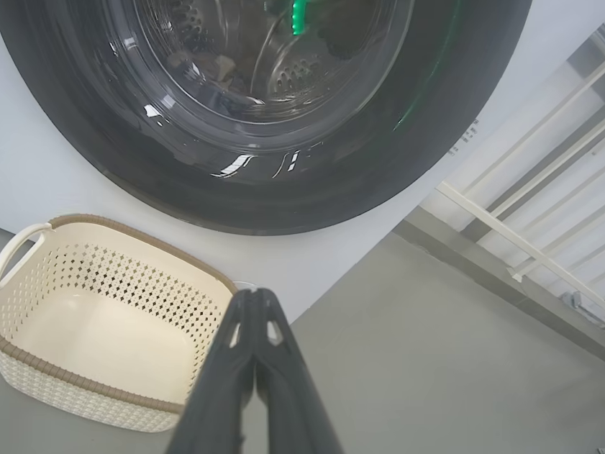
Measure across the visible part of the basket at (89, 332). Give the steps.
Physical size: about 23.1 cm
Opposite edges: (57, 407), (134, 230)
Size in pixels = sqrt((134 - 57)^2 + (407 - 230)^2) = 193 px
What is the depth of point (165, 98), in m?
0.400
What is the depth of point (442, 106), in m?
0.328
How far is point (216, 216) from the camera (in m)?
0.427
